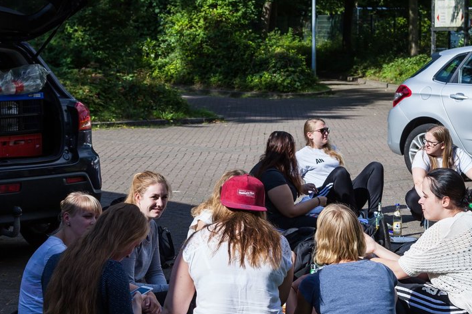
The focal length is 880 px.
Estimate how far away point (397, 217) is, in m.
7.883
